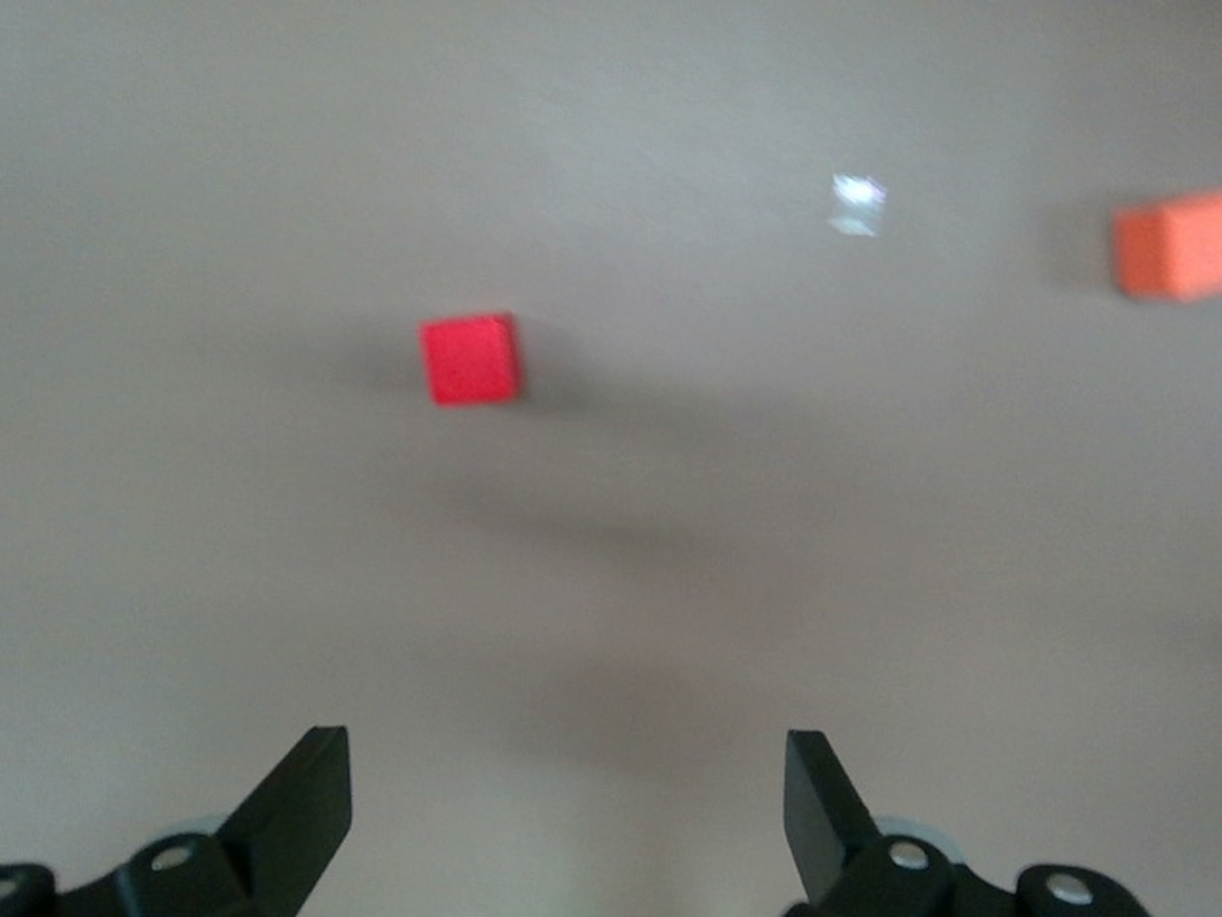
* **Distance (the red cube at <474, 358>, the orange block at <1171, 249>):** 0.402 m
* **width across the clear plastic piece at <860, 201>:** 0.030 m
